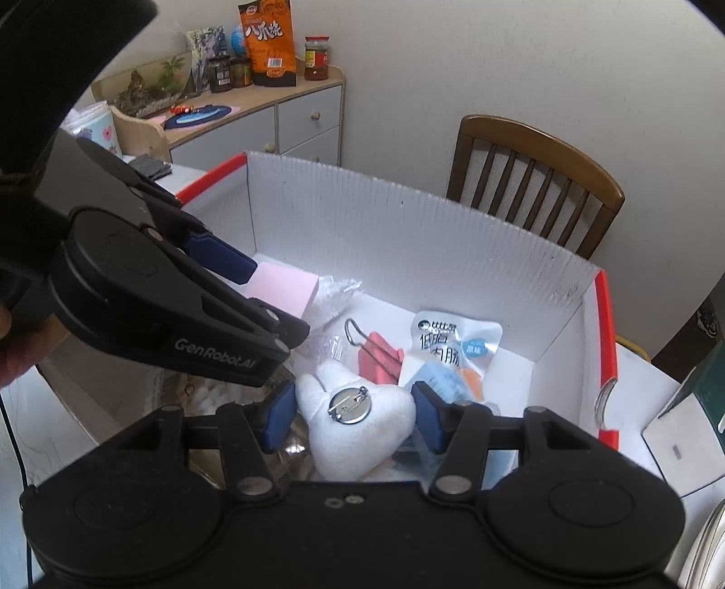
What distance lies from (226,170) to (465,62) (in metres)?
0.76

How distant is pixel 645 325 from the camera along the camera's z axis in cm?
81.1

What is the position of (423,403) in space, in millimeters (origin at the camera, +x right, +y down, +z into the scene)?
(26, 35, 122)

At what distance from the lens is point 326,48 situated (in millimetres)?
720

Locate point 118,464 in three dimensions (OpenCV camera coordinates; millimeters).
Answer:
(-50, 33, 53)

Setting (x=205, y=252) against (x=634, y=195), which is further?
(x=634, y=195)

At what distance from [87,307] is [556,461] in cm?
11.1

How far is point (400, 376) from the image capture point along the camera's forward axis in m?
0.21

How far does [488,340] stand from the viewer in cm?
23.4

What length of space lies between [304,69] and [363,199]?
2.910 feet

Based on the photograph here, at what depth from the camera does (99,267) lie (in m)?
0.06

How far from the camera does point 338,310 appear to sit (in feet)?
0.89

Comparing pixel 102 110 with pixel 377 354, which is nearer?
pixel 377 354

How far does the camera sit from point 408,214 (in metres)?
0.22

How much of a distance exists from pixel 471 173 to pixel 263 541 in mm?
961

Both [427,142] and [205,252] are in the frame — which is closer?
[205,252]

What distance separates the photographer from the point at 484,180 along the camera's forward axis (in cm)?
83.4
